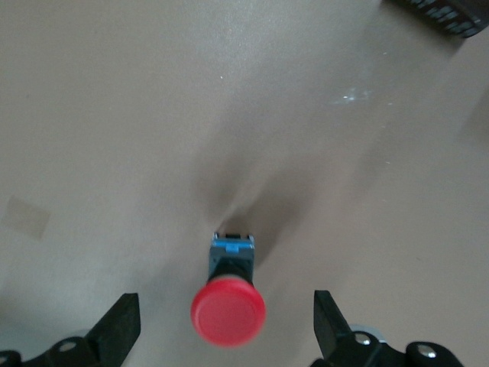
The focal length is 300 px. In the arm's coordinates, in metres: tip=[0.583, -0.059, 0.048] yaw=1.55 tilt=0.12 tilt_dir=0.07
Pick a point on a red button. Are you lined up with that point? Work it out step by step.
Red button: pixel (228, 311)
Going straight down, the gripper lands at: (228, 298)
Error right in the picture ≈ 0.001 m
Error up in the picture ≈ 0.002 m
Picture right, in the arm's axes = (cos(yaw), sin(yaw)) = (cos(1.55), sin(1.55)) = (0.021, 1.000)
Picture up, in the arm's axes = (-sin(yaw), cos(yaw)) = (-1.000, 0.021)
Move = error right * picture right + error up * picture up = 0.001 * (0.021, 1.000) + 0.002 * (-1.000, 0.021) = (-0.002, 0.001) m
Goal = tip + move = (0.583, -0.059) + (-0.002, 0.001) = (0.581, -0.058) m
Length of the move = sqrt((-0.002)^2 + 0.001^2) = 0.002 m
Lined up (within 0.02 m)? 0.002 < 0.02, so yes
